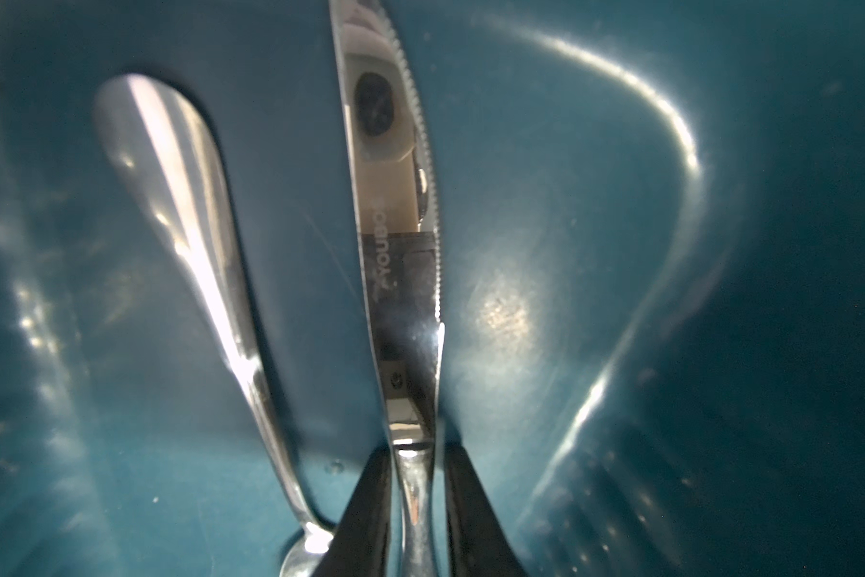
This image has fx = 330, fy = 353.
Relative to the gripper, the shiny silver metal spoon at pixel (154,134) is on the left.
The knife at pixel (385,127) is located 8.5 centimetres from the end effector's fingertips.
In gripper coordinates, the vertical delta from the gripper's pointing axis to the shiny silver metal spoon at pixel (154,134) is 8.4 centimetres up.
